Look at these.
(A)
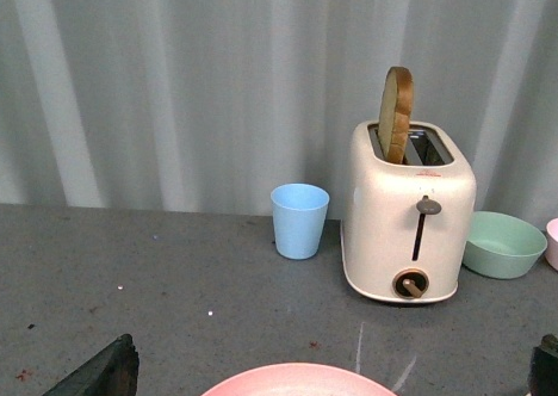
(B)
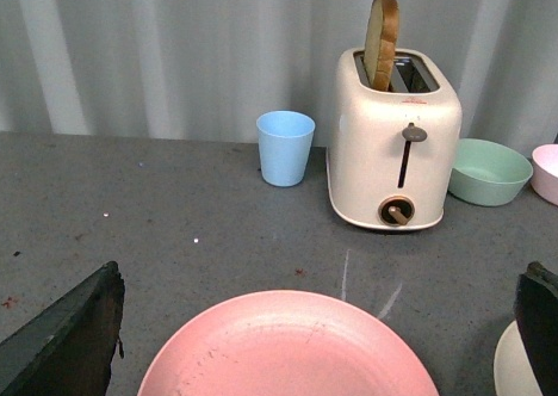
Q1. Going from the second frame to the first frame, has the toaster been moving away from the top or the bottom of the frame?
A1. the top

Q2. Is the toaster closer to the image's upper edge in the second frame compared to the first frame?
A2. yes

